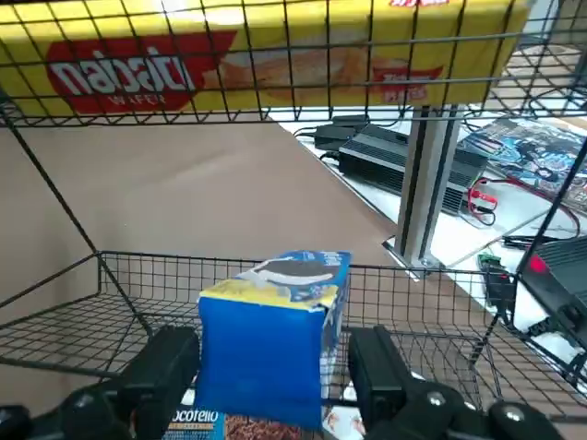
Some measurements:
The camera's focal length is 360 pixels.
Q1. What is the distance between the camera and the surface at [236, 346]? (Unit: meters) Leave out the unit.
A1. 0.151

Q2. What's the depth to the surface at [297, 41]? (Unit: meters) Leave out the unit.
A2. 0.114

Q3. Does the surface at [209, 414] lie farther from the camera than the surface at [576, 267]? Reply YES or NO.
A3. NO

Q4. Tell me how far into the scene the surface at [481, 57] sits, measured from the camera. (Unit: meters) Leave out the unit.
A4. 0.112

